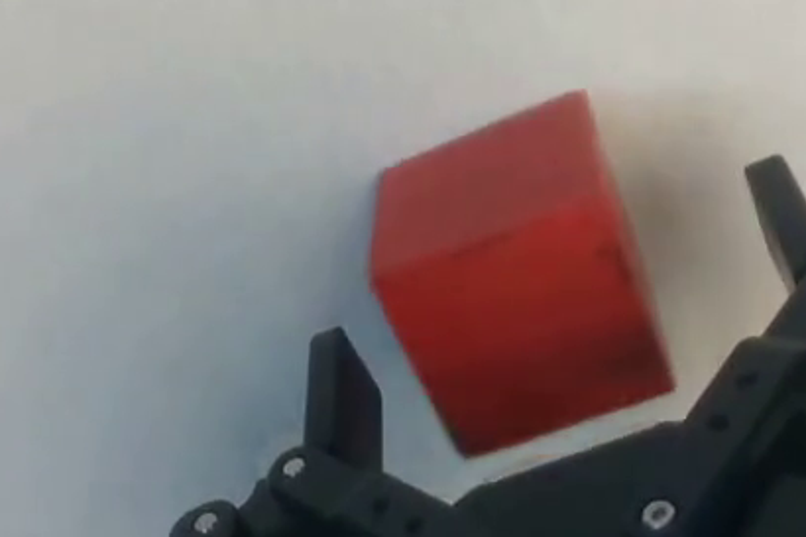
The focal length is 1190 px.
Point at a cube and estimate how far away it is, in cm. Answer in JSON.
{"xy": [519, 272], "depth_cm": 22.7}
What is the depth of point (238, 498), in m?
0.329
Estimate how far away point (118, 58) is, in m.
0.260
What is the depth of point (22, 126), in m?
0.270
